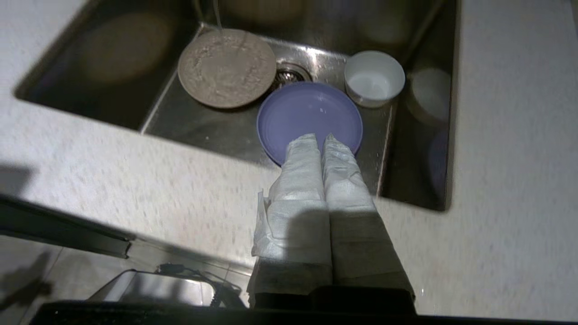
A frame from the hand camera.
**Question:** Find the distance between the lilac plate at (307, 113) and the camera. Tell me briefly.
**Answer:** Close to 56 centimeters.

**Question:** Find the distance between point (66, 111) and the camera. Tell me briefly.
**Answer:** Close to 39 centimeters.

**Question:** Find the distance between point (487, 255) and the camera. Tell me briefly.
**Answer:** Close to 26 centimeters.

